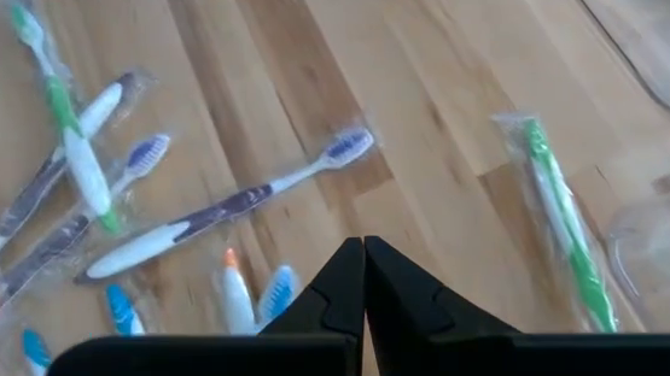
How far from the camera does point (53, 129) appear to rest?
240 millimetres

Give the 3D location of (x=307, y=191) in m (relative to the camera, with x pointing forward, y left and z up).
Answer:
(0.229, 0.016, -0.002)

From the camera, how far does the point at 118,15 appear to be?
0.265 metres

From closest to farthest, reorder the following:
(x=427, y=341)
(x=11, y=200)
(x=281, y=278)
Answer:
(x=427, y=341)
(x=281, y=278)
(x=11, y=200)

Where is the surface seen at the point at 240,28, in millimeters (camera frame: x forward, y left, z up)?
(260, 63, 107)

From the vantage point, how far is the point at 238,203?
22.6cm

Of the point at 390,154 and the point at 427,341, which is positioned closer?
the point at 427,341

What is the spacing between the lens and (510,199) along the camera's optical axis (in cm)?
22.5

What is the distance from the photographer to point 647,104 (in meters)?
0.239

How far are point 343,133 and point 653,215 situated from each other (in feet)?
0.598

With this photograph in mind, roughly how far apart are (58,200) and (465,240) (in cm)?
23.5

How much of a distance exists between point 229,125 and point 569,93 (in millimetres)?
211

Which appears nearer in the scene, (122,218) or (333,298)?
(333,298)

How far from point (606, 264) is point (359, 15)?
21.1 cm

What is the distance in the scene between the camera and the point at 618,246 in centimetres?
21.7

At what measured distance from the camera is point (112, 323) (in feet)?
0.691

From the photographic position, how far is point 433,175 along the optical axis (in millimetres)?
230

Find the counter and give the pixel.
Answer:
(444,99)
